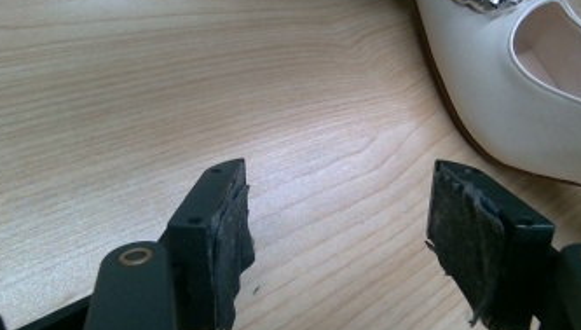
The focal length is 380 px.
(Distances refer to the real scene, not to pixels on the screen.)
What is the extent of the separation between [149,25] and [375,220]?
0.396 ft

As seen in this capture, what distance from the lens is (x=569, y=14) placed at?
0.185 meters

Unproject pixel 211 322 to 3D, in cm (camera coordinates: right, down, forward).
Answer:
(-1.5, 3.1, 7.3)

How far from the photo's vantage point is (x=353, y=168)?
0.157 meters

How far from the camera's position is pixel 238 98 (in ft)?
0.508

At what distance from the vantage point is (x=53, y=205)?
0.387ft

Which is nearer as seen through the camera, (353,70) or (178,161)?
(178,161)

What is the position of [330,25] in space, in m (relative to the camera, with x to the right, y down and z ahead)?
(0.020, -0.069, 0.190)

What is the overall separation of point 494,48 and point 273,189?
0.116m

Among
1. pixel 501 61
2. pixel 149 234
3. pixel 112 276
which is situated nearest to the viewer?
pixel 112 276

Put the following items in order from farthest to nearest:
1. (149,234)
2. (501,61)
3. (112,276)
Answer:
(501,61) > (149,234) > (112,276)

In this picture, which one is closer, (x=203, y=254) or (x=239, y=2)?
(x=203, y=254)

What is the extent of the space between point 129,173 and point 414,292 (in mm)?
112

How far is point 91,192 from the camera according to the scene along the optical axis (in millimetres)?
123

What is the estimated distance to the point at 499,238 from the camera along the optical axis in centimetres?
7.0

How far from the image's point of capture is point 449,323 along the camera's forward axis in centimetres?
14.0

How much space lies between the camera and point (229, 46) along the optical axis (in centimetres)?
16.5

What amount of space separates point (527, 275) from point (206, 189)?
2.65 inches

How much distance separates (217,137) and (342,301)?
0.249ft

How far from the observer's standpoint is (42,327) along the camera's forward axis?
0.204ft

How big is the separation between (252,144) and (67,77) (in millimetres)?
69

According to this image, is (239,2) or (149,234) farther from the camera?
(239,2)

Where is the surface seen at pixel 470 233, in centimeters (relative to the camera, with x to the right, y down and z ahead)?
(3.9, 1.5, 8.1)
